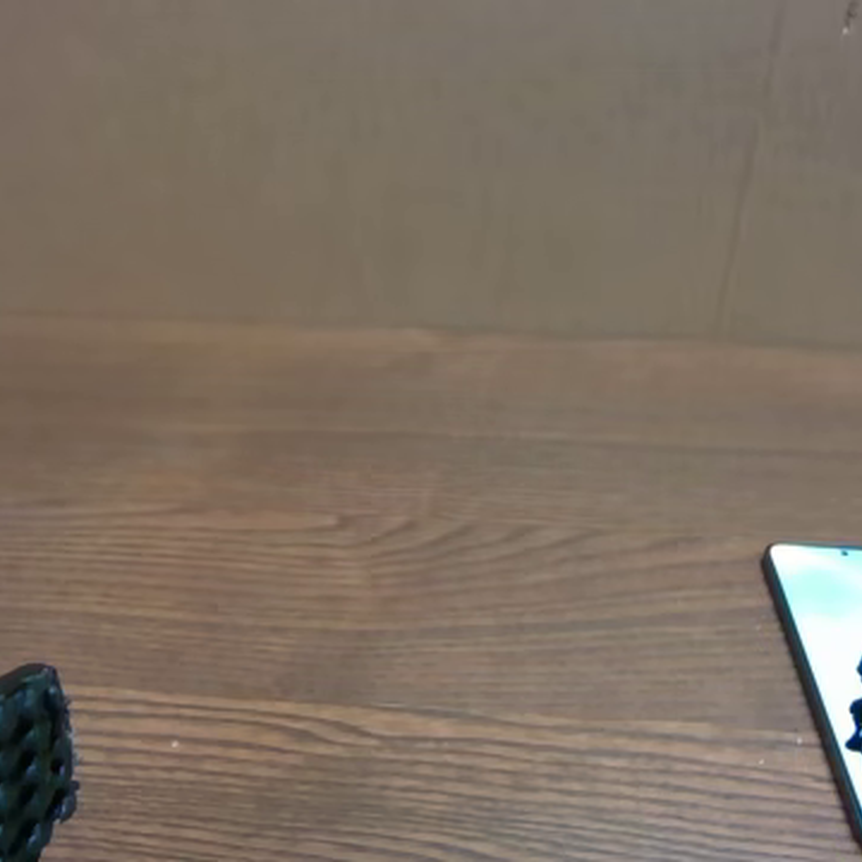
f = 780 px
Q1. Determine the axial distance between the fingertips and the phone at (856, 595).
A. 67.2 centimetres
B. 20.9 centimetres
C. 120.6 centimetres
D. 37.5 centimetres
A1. B. 20.9 centimetres

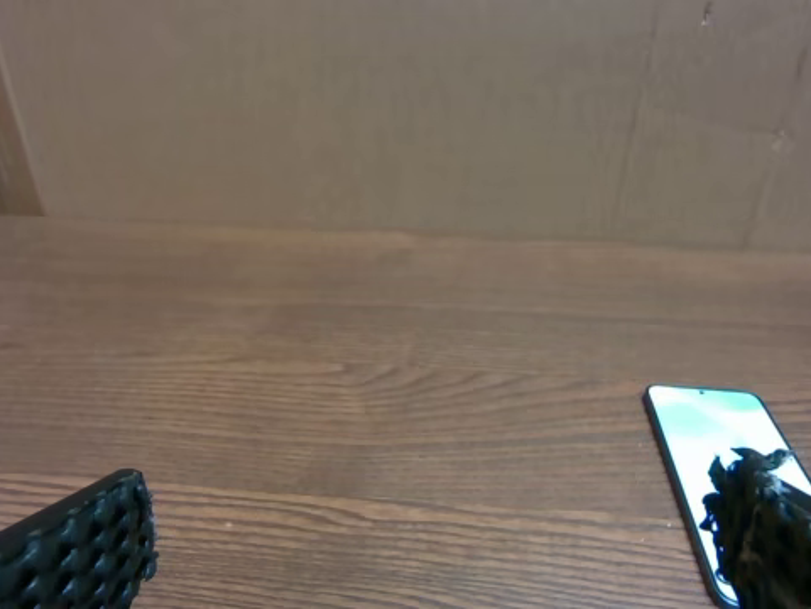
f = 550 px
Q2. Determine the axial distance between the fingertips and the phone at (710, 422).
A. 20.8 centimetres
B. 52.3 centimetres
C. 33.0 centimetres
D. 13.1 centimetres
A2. A. 20.8 centimetres

